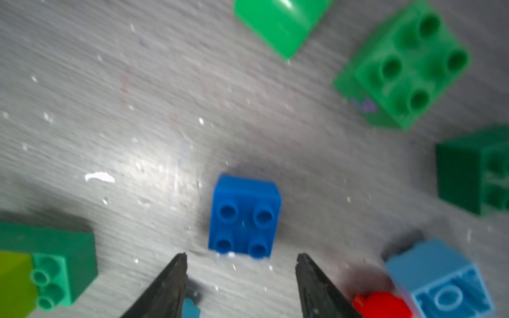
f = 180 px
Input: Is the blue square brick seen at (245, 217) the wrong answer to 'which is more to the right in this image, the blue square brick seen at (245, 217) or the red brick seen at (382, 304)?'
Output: yes
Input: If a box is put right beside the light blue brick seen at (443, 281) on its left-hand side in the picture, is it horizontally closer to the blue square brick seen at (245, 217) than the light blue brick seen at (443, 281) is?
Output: yes
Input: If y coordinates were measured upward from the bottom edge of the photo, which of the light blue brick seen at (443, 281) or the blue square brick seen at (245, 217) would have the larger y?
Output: the blue square brick
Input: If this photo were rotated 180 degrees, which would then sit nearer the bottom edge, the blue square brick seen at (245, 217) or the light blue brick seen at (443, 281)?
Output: the blue square brick
